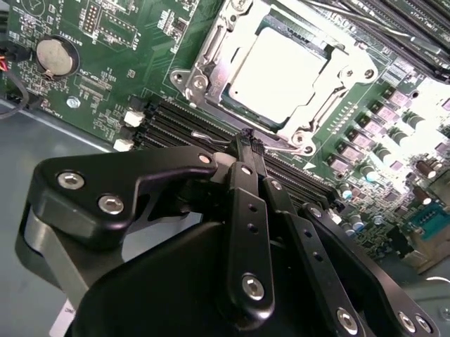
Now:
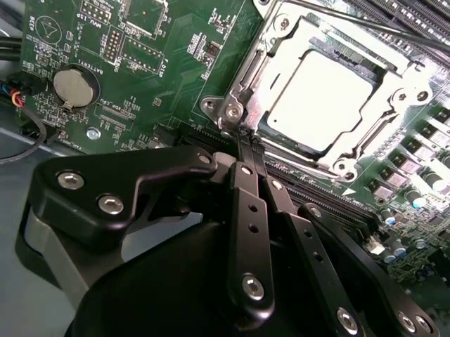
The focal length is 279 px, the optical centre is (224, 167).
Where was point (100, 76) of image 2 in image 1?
[80, 47]
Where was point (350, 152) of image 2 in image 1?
[307, 125]
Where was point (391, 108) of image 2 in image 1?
[342, 84]
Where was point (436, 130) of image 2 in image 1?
[383, 106]
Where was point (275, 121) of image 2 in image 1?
[236, 92]
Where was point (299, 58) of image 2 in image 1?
[255, 34]
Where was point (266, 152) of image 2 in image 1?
[230, 123]
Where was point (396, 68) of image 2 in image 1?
[344, 47]
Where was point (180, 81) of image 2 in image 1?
[151, 55]
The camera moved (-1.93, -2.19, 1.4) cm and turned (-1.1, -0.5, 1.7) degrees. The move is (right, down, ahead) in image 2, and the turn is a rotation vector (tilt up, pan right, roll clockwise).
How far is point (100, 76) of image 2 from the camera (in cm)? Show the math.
Match in image 1: (80, 47)
Lens distortion: small
Without the rotation = (80, 47) rotated by (1.1, 0.5, -1.7) degrees = (78, 45)
Disparity in y = 45 - 76 = -31 px
Pixels from centre = 45 - 167 = -122 px
Depth = (focal length × move down - pixels from centre × move ahead) / disparity = (279 × (-2.19) - (-122) × 1.4) / (-31) = (-611.01 - (-170.8)) / (-31) = -440.21 / (-31) = 14.2 cm
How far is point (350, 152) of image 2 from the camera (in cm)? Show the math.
Match in image 1: (307, 125)
Lens distortion: small
Without the rotation = (307, 125) rotated by (1.1, 0.5, -1.7) degrees = (309, 117)
Disparity in x = 309 - 350 = -41 px
Pixels from centre = 309 - 224 = 85 px
Depth = (focal length × move right - pixels from centre × move ahead) / disparity = (279 × (-1.93) - 85 × 1.4) / (-41) = (-538.47 - 119) / (-41) = -657.47 / (-41) = 16.0 cm
